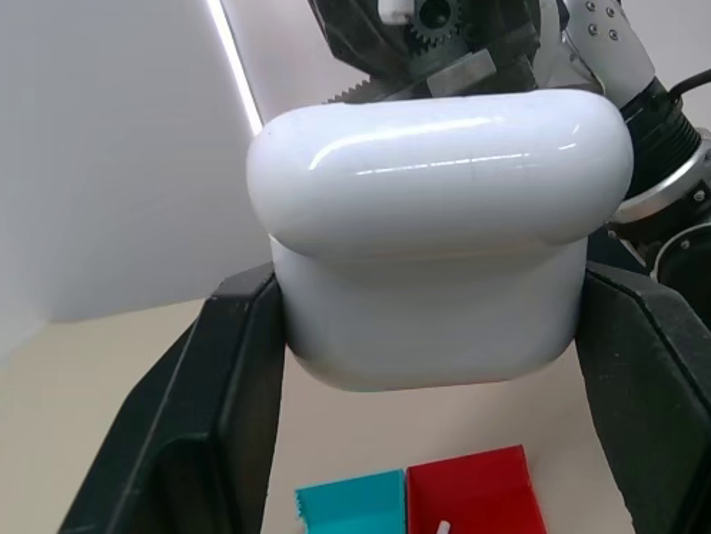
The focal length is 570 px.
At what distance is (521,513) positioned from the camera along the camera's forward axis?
309mm

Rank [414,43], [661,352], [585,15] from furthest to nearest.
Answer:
[585,15]
[414,43]
[661,352]

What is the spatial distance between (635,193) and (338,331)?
0.815 ft

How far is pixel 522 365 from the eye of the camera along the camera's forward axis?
9.2 cm

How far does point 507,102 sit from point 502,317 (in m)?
0.033

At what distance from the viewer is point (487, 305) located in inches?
3.43

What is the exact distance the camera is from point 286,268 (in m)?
0.087

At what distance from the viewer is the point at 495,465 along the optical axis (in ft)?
1.059

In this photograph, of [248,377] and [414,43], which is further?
[414,43]

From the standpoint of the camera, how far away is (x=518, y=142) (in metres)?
0.071

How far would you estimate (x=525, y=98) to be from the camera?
0.075m

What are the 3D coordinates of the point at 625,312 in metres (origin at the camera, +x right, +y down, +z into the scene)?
(0.038, 0.006, 0.077)

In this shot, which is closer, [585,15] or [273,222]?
[273,222]

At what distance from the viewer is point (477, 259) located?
0.084 metres

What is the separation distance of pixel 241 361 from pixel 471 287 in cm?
3.6

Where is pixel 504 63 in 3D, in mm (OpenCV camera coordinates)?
(37, -51, 138)

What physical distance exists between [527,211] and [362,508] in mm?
305

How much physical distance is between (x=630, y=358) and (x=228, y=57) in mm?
1012

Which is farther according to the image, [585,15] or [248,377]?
[585,15]

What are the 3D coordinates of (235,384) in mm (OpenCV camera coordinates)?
(-14, 14, 67)

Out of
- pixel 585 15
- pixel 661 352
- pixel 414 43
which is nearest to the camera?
pixel 661 352

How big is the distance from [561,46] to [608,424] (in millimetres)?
217

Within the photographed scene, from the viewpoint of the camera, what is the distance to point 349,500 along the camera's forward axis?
0.336m
